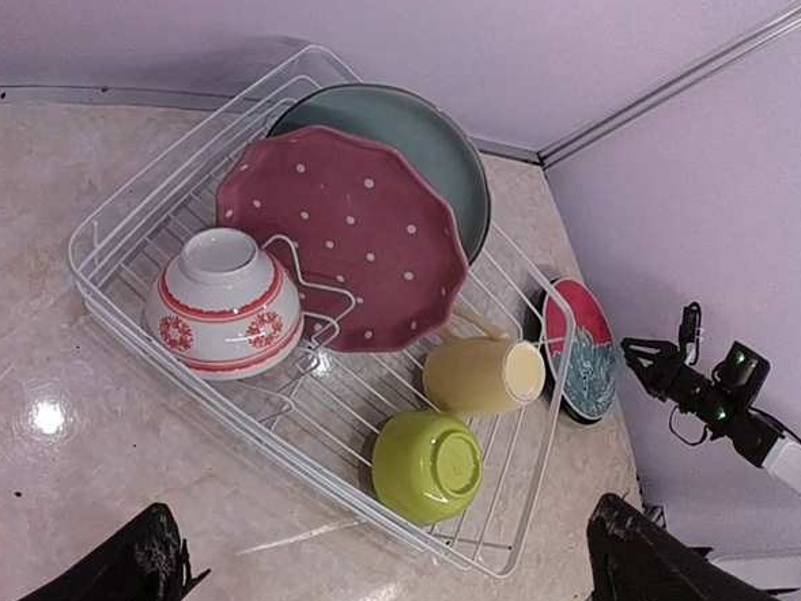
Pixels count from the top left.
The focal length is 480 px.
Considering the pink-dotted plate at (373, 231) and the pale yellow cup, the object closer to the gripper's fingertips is the pink-dotted plate.
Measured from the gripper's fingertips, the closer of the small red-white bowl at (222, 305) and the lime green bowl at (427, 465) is the small red-white bowl.
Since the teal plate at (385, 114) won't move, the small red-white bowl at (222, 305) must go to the right in the image to meet it.
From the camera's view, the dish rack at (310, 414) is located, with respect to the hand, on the left.
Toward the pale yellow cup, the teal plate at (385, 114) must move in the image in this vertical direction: down.
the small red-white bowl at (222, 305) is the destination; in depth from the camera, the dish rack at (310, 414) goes closer
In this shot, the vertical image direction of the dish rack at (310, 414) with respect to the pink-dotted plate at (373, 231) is down.
